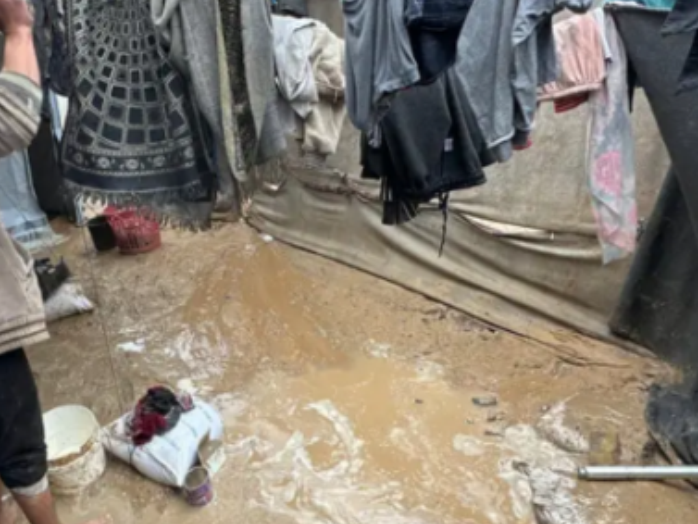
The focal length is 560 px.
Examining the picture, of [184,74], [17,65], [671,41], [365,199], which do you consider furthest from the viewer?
[365,199]

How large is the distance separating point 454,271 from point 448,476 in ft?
6.70

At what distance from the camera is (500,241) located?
4375 millimetres

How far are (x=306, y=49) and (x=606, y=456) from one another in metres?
2.38

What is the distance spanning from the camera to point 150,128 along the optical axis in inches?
77.5

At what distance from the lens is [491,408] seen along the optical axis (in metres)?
3.41

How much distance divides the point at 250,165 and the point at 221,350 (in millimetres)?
2022

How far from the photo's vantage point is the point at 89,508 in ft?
7.74

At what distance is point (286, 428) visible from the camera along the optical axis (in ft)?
10.1

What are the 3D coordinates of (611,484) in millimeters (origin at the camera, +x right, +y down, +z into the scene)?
(1136, 1016, 2801)

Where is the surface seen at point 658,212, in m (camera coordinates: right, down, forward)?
(1.64, -0.25, 3.63)

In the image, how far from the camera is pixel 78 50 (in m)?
1.83

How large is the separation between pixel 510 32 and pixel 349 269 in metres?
3.24

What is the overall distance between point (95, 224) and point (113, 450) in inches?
128

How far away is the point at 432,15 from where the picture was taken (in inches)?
80.8

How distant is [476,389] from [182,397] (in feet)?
5.85

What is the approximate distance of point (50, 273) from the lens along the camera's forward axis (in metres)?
4.12

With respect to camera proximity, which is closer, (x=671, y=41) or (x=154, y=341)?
(x=671, y=41)

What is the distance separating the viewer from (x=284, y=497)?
8.49ft

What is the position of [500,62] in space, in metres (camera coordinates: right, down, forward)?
(0.47, -0.65, 2.09)

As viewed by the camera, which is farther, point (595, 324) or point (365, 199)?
point (365, 199)

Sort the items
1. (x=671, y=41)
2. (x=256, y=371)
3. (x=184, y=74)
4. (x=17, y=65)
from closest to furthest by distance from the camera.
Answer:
(x=17, y=65) < (x=184, y=74) < (x=671, y=41) < (x=256, y=371)

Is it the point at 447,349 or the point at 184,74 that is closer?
the point at 184,74
